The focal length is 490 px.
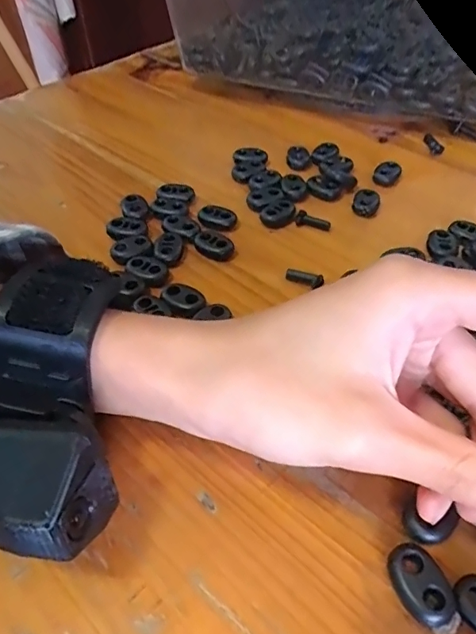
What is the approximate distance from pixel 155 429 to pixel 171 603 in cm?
5.9

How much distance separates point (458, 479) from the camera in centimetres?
12.7

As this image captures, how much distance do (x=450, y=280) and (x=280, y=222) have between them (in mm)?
150

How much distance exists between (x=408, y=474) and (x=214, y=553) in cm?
6.9

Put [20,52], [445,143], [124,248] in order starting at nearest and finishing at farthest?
[124,248] → [445,143] → [20,52]

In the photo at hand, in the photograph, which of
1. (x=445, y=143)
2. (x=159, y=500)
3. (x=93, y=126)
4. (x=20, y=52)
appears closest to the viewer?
(x=159, y=500)

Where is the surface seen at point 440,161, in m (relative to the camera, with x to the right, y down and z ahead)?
(0.133, -0.103, 0.322)

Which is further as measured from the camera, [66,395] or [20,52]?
[20,52]

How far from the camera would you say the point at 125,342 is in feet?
0.507

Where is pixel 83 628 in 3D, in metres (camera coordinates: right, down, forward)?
(-0.045, 0.091, 0.142)

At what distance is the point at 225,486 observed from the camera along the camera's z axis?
0.173 metres

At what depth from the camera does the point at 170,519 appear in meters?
0.165

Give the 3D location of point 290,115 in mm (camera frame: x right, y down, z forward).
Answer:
(40, -154, 374)

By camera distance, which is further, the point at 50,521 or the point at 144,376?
the point at 144,376

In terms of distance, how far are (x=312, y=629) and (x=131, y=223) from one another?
203 mm

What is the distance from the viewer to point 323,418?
0.422ft

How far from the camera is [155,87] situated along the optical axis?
15.27 inches

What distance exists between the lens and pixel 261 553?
6.19 inches

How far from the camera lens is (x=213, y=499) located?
16.9cm

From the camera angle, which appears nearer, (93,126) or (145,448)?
(145,448)

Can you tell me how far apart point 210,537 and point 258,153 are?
0.237m

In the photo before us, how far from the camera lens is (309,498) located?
0.169 m

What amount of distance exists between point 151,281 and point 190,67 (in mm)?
242
